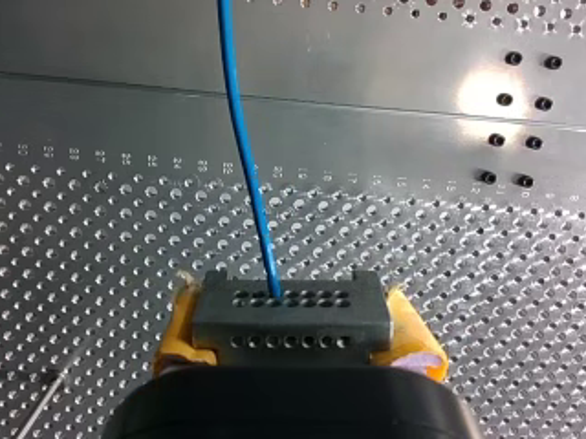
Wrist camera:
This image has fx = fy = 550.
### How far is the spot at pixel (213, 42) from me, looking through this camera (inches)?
16.1 in.

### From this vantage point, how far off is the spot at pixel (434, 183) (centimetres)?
44.6 cm.

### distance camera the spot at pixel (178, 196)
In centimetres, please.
44.5 cm.

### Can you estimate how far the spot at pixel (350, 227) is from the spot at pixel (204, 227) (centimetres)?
12.1 cm.

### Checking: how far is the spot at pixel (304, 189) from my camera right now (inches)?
17.5 in.

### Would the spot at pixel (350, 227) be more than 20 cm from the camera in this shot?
Yes.

